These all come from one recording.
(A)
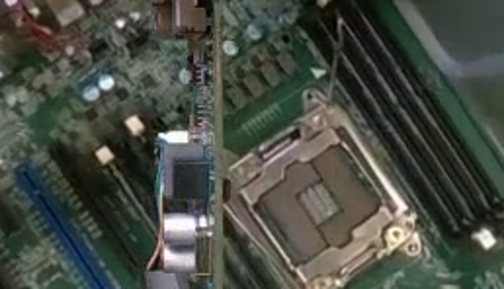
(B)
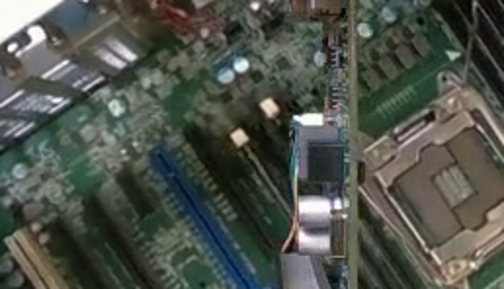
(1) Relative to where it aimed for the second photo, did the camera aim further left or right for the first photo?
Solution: right
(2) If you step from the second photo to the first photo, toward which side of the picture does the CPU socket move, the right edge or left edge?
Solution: left edge
